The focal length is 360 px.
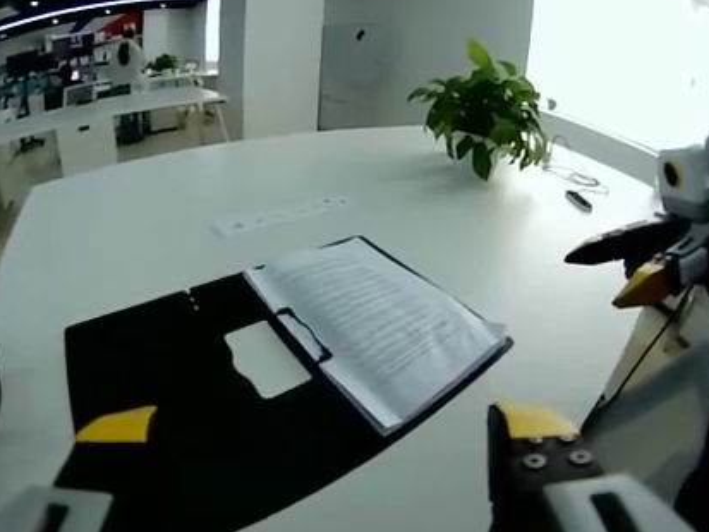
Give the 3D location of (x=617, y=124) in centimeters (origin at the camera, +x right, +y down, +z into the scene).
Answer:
(174.6, -88.5, 177.5)

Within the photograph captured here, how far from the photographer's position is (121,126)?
11.609 feet

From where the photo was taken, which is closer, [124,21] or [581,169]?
[581,169]

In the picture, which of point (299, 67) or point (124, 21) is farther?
point (124, 21)

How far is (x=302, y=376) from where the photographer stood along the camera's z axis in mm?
365

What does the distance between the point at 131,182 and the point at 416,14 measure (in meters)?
2.83

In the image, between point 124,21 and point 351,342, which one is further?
point 124,21

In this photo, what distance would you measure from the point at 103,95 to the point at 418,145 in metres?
3.88

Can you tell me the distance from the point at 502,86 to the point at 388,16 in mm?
2598

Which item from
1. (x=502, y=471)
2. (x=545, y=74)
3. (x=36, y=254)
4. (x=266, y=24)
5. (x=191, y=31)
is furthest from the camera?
(x=191, y=31)

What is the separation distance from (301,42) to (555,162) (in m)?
2.31

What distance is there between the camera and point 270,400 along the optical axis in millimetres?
334

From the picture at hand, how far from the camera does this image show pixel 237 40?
7.839ft

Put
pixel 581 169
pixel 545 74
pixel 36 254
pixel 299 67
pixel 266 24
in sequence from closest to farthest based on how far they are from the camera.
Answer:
pixel 36 254 → pixel 581 169 → pixel 545 74 → pixel 266 24 → pixel 299 67

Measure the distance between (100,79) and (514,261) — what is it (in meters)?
4.90

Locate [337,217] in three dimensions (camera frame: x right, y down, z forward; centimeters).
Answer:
(-3.2, -9.3, 68.5)

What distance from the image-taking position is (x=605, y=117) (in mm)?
1822

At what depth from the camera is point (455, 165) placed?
107.0cm

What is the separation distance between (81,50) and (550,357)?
17.876 feet

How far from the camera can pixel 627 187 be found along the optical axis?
4.046 feet

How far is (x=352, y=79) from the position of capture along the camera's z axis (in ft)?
10.70

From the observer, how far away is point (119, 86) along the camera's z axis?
119.40 inches

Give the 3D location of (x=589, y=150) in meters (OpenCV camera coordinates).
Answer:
(1.570, -0.732, 1.936)
